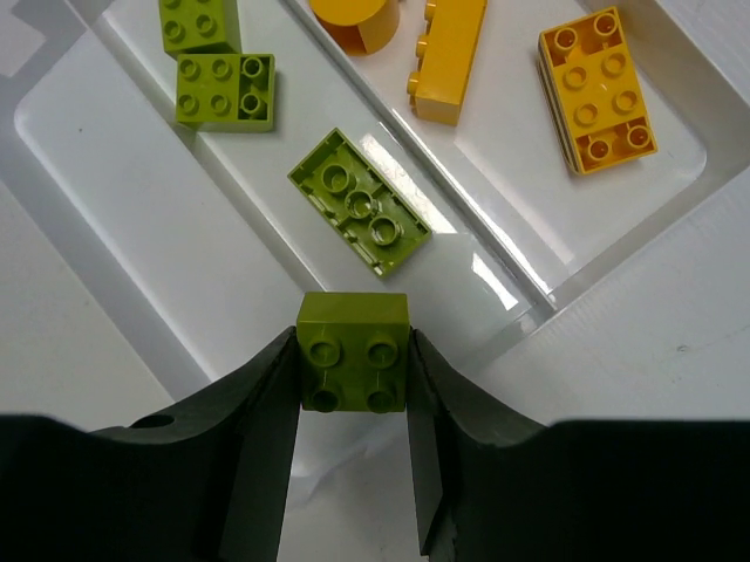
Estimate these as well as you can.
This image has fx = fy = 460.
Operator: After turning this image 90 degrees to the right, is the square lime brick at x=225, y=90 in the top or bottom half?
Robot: top
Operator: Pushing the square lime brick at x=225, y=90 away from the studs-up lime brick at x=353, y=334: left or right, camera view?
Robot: left
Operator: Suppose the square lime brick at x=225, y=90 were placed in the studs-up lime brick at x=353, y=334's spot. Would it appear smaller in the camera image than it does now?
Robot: no
